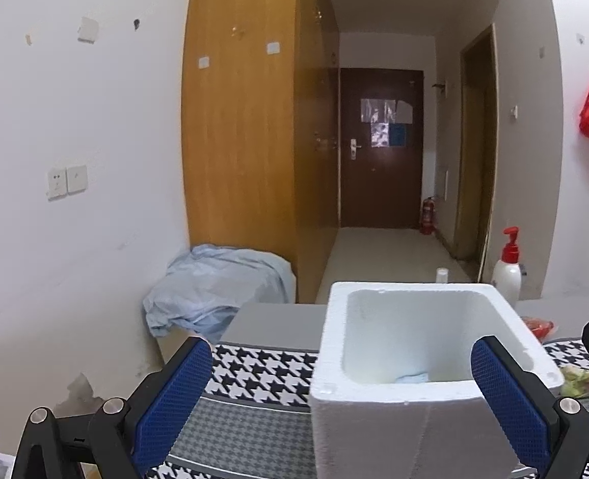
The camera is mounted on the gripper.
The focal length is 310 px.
please estimate depth for point 159,209
=> It's 1.35 m away.
From the camera, how far is point 344,3?
=> I'd say 2.48 m.
Looking at this photo, what's the depth of point 446,162?
=> I'd say 3.01 m.
Point 513,320 or point 340,68, farther from camera?
=> Point 340,68 is further.
Which one is more distant from the lens: point 304,38 or point 470,252?
=> Point 470,252 is deeper.
